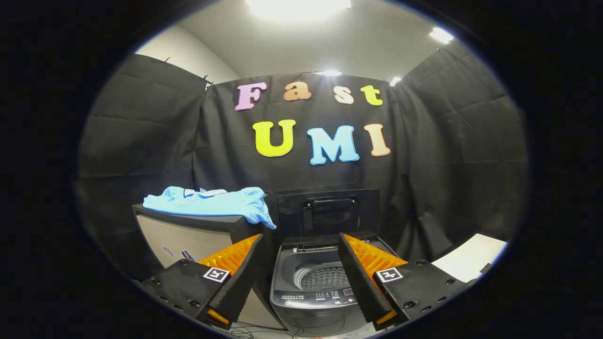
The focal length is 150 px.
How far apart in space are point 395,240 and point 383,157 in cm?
80.3

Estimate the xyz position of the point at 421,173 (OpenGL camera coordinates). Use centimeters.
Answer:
(81.4, 2.0, -85.7)

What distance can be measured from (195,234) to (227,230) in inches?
3.57

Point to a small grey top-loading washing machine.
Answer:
(313,296)

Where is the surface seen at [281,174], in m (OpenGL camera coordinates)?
(-0.167, 0.012, -1.061)

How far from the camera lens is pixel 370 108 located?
108.5cm

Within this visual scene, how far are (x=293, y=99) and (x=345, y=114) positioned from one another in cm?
43.9

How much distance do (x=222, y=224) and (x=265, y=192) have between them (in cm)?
81.9

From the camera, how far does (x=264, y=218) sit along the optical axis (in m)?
0.32

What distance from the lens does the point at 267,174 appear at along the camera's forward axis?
3.481 ft

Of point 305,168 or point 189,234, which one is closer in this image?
point 189,234

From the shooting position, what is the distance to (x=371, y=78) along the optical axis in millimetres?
1136

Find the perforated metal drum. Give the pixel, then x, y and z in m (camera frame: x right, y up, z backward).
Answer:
(325, 278), at (0.070, -0.394, -0.407)

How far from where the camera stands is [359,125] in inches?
41.92

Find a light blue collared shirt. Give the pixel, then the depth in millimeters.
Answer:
[212,203], 328 millimeters

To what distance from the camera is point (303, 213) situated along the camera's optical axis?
18.95 inches

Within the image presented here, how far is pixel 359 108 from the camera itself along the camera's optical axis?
42.64 inches

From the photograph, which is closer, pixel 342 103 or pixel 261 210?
pixel 261 210

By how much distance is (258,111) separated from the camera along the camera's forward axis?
108.0 cm
